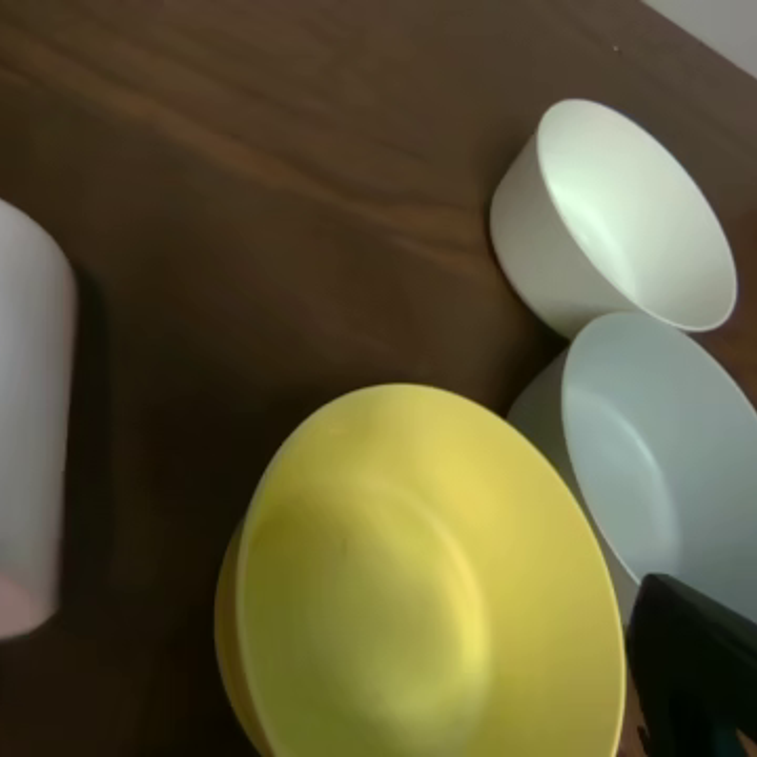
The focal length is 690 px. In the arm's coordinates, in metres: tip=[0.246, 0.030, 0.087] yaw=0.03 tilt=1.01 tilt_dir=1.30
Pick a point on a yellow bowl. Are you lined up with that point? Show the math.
Yellow bowl: pixel (417, 621)
Spot straight below the gripper: (126, 685)
Offset right in the image ≈ 0.089 m
Offset up in the image ≈ 0.022 m
Image right, in the arm's axes = (cos(yaw), sin(yaw)) = (cos(0.03), sin(0.03)) = (1.000, 0.030)
Image up, in the arm's axes = (-sin(yaw), cos(yaw)) = (-0.030, 1.000)
Move = offset right × image right + offset up × image up = 0.089 × (1.000, 0.030) + 0.022 × (-0.030, 1.000) = (0.088, 0.025) m
Target = tip + move = (0.246, 0.030) + (0.088, 0.025) = (0.334, 0.055) m
Distance to move = √(0.088² + 0.025²) = 0.091 m
Lined up (within 0.02 m)? 0.091 ≥ 0.02, so no
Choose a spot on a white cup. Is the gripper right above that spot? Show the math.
White cup: pixel (604, 223)
Spot straight below the gripper: (126, 685)
Offset right in the image ≈ 0.215 m
Offset up in the image ≈ 0.227 m
Image right, in the arm's axes = (cos(yaw), sin(yaw)) = (cos(0.03), sin(0.03)) = (1.000, 0.030)
Image up, in the arm's axes = (-sin(yaw), cos(yaw)) = (-0.030, 1.000)
Move = offset right × image right + offset up × image up = 0.215 × (1.000, 0.030) + 0.227 × (-0.030, 1.000) = (0.208, 0.233) m
Target = tip + move = (0.246, 0.030) + (0.208, 0.233) = (0.454, 0.263) m
Distance to move = √(0.208² + 0.233²) = 0.312 m
Lined up (within 0.02 m)? 0.312 ≥ 0.02, so no
